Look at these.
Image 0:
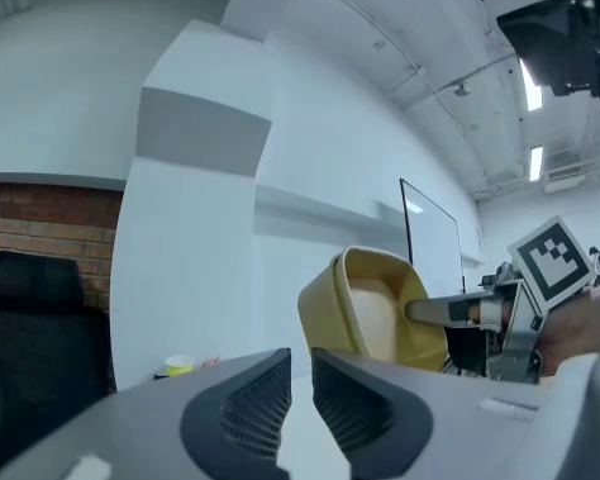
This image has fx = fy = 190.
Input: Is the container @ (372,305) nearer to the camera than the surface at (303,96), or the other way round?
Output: the container @ (372,305)
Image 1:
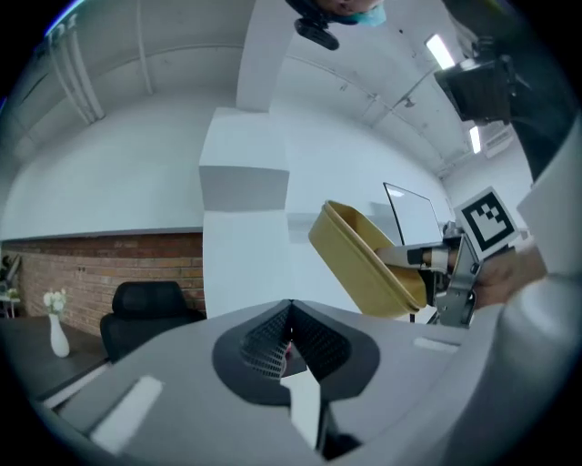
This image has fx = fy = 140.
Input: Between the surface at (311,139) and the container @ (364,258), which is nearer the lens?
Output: the container @ (364,258)
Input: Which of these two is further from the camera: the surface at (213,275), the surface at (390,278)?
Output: the surface at (213,275)
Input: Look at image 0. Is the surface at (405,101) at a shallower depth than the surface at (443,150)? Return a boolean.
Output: true
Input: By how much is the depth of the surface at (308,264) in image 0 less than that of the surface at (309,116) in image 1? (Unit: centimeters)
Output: 27.3 cm
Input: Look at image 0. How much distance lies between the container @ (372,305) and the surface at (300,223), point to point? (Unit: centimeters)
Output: around 78.3 cm
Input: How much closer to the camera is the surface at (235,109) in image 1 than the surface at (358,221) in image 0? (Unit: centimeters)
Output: 44.4 cm
